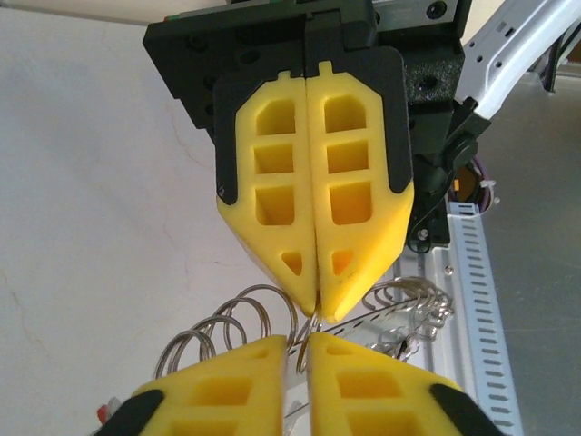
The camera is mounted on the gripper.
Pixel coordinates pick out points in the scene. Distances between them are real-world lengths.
straight-line distance the spot at pixel (412, 274) to the spot at pixel (481, 160): 23 centimeters.
the spot at pixel (360, 135) distance from viewpoint: 9 centimeters.
depth to the spot at pixel (458, 177): 50 centimeters.
the spot at pixel (412, 274) observed depth: 42 centimeters.
the spot at pixel (329, 335) distance to camera: 9 centimeters.
spatial distance the spot at pixel (329, 335) to the spot at pixel (421, 216): 38 centimeters.
